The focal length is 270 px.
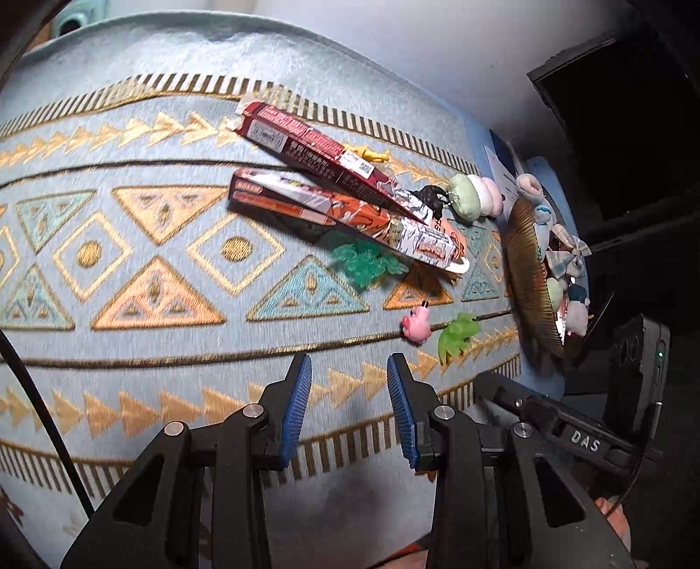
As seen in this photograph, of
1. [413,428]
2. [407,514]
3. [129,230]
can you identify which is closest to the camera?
[413,428]

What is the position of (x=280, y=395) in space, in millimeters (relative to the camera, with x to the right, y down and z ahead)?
(-24, 35, 87)

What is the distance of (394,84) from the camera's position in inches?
10.08

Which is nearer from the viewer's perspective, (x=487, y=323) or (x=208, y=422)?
(x=208, y=422)

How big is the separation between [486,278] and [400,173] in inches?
6.04

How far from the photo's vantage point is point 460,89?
32.2cm

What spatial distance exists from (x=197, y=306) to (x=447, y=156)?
32.1cm

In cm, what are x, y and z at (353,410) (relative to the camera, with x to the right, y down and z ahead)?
(0.3, 7.9, 17.1)

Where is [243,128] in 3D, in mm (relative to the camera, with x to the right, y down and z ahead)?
(-74, -117, 153)

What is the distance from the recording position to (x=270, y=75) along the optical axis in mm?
166

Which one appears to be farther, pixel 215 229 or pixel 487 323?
pixel 487 323

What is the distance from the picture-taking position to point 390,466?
0.583ft

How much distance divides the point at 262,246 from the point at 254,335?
0.178 feet

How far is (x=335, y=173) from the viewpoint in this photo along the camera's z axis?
6.66 inches

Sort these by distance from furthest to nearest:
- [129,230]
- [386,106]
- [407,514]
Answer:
[386,106] → [407,514] → [129,230]

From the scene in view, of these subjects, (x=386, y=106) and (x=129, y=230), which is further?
(x=386, y=106)

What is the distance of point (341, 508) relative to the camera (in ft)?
0.49

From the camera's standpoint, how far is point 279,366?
15.2 cm

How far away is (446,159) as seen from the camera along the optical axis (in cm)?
29.1

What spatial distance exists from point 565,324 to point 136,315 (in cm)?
45.8

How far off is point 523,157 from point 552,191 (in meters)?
0.11

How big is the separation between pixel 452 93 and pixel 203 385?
50.3 cm

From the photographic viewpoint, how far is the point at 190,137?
13.8 cm
